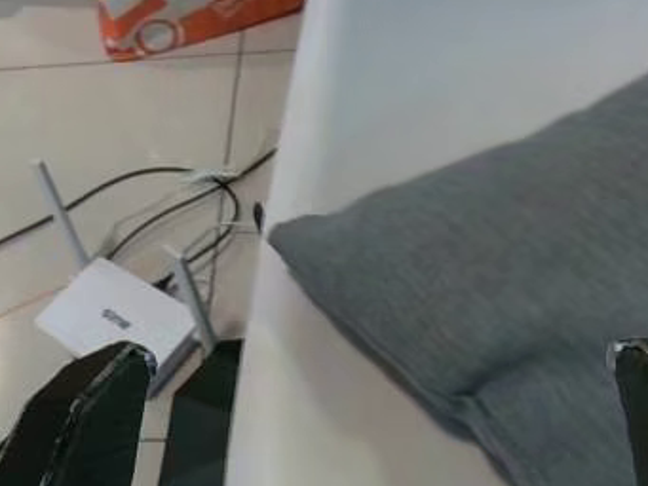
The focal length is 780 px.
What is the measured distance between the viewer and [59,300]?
799 millimetres

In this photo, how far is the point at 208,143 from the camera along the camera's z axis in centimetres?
95.1

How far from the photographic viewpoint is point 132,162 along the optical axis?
94.1cm

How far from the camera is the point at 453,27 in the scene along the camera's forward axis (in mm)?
365

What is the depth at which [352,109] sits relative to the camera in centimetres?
34.3

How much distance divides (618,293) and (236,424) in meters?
0.135

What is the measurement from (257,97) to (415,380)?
0.787 m

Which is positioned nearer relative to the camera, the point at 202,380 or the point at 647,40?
the point at 647,40

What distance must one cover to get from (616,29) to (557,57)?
32 millimetres

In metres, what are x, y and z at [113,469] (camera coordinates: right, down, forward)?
(-0.026, 0.028, 0.094)

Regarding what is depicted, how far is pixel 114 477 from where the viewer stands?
0.312 ft

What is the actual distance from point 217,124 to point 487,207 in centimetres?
75.0

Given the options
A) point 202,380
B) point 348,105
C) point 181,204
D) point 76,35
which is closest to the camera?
point 348,105

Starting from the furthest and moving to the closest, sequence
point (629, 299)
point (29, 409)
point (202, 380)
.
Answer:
point (202, 380)
point (629, 299)
point (29, 409)

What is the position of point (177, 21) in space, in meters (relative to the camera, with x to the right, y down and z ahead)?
(-0.188, -0.285, 1.030)

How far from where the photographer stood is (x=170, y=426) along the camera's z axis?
2.367 ft

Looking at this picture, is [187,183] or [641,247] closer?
[641,247]

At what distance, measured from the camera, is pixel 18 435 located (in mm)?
83

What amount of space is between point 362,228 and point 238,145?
69.4cm

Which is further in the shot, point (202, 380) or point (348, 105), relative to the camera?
point (202, 380)

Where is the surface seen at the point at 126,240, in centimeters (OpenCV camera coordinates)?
(-21.8, -0.3, 87.0)

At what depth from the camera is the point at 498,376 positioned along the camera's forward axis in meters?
0.223

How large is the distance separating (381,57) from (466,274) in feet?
0.500
